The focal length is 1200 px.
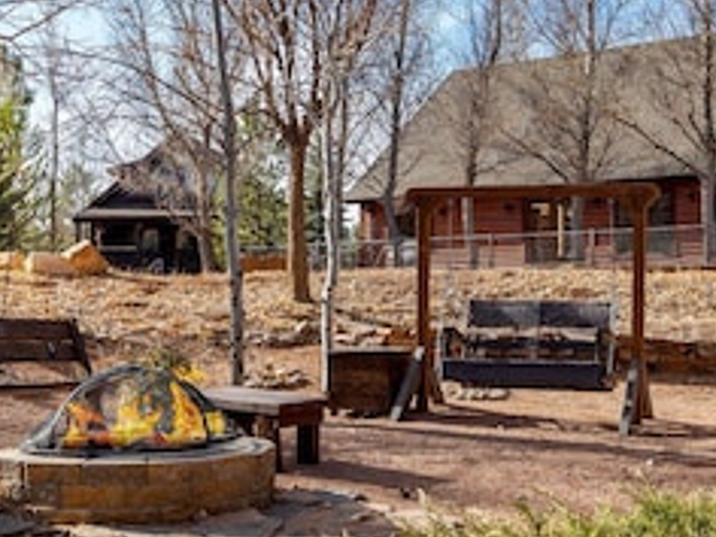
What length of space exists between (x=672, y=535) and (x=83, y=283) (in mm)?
14940

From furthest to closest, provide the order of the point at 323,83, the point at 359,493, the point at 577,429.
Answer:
the point at 323,83
the point at 577,429
the point at 359,493

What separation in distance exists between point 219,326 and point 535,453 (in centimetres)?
632

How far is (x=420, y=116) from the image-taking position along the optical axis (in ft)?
114

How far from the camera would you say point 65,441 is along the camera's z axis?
22.3 ft

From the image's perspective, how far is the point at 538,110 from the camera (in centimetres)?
2975

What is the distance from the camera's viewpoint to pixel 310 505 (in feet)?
23.0

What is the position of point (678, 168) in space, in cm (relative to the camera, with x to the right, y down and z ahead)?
(802, -249, 2956)

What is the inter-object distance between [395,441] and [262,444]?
2681 millimetres

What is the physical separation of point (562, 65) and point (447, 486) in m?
23.7

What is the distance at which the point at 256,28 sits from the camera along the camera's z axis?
14.2 meters

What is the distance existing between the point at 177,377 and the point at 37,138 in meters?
35.4

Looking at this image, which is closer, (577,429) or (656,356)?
(577,429)

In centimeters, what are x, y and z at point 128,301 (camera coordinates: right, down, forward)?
(-292, 44, 1554)

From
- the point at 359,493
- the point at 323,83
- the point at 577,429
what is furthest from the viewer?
the point at 323,83

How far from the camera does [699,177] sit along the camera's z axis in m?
29.3

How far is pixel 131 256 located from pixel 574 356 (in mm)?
32512

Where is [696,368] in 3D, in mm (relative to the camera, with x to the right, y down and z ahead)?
(4184, 1238, 14509)

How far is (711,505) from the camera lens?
8.68 ft

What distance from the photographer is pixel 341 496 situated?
7339 mm

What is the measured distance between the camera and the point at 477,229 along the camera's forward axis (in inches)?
1329

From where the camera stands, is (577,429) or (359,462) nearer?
(359,462)

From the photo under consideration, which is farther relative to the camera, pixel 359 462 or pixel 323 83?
pixel 323 83
